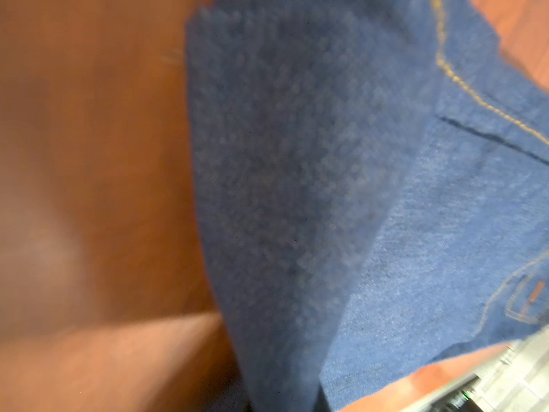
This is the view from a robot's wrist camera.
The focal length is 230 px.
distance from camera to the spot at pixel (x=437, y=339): 17.4 cm.
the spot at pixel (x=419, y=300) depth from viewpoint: 13.2 cm.
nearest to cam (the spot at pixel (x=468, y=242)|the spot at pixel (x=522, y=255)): The spot at pixel (x=468, y=242).
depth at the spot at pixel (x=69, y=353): 7.5 cm.
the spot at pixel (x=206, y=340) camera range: 9.8 cm.
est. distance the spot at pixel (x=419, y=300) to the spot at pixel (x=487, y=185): 6.9 cm.
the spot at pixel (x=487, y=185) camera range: 10.7 cm.
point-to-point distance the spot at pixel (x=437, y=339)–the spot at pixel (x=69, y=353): 22.5 cm.
